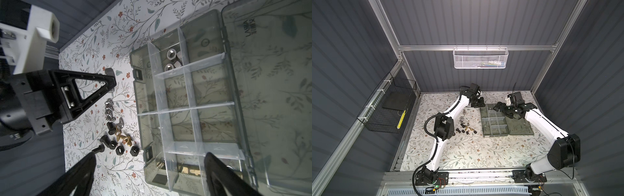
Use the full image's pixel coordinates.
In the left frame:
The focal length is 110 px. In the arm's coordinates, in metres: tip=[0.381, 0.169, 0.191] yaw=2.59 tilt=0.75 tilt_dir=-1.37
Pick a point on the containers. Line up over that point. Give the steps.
Containers: at (140, 105)
Where the gripper would land: (192, 123)
Gap right in the picture ≈ -0.117 m
Gap up in the picture ≈ 0.038 m
Picture right, in the arm's axes = (cos(yaw), sin(yaw)) = (cos(2.59), sin(2.59)) = (-0.852, 0.524)
Picture up, in the arm's axes = (-sin(yaw), cos(yaw)) = (-0.524, -0.852)
Move = gap right · picture right + gap up · picture up = -0.117 · (-0.852, 0.524) + 0.038 · (-0.524, -0.852) = (0.080, -0.094) m
Target = tip + move = (0.381, 0.169) + (0.080, -0.094) = (0.461, 0.075) m
Length of the move = √(0.080² + (-0.094)²) = 0.123 m
Already lined up (within 0.02 m)? 0.123 ≥ 0.02, so no
